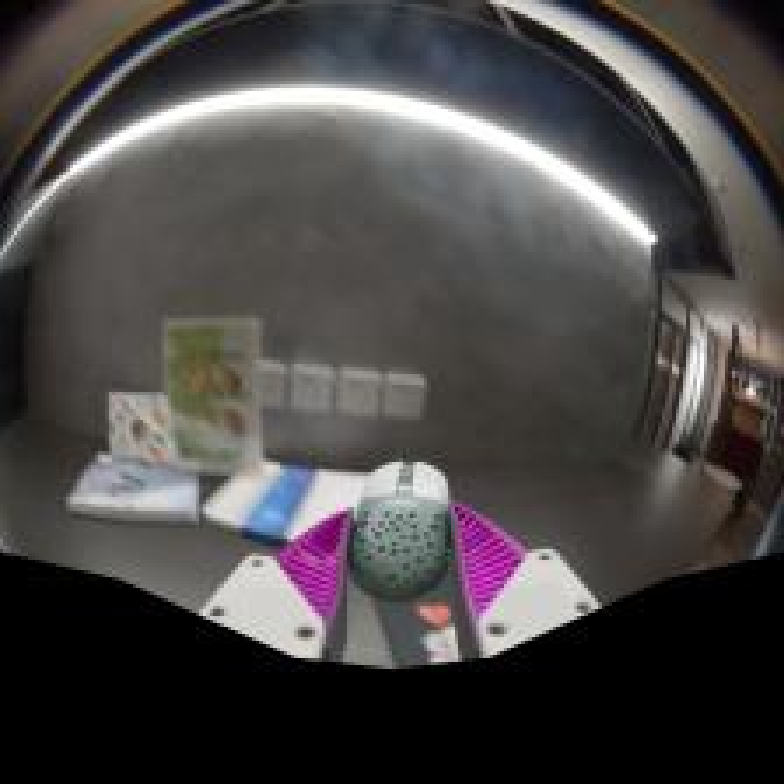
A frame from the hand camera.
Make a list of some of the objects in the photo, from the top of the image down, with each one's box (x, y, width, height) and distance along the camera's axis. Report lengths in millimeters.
- white wall socket: [259, 360, 28, 50], 607 mm
- white wall socket: [290, 364, 46, 49], 631 mm
- white wall socket: [336, 368, 49, 48], 657 mm
- white wall socket: [382, 371, 45, 49], 679 mm
- blue and white package: [203, 462, 165, 84], 484 mm

